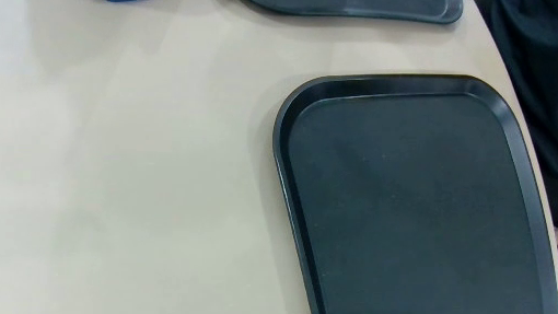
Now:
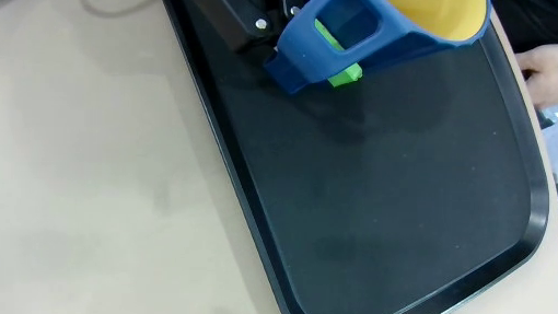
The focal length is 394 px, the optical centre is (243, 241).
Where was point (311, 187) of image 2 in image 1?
out of view
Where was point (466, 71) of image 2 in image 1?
[517, 267]
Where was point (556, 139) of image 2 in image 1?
out of view
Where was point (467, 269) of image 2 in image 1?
out of view
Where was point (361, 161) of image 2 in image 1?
out of view
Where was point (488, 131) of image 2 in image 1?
out of view
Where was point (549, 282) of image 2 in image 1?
out of view
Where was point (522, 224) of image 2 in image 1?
out of view
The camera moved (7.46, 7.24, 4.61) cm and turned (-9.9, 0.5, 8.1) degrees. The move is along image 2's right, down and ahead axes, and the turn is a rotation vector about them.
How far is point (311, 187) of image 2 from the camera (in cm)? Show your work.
Match in image 1: out of view, so can't triangulate
Estimated depth ≈ 24.4 cm
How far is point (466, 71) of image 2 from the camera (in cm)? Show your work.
Match in image 1: (517, 267)
Lens distortion: too large to triangulate
Estimated depth ≈ 26.3 cm
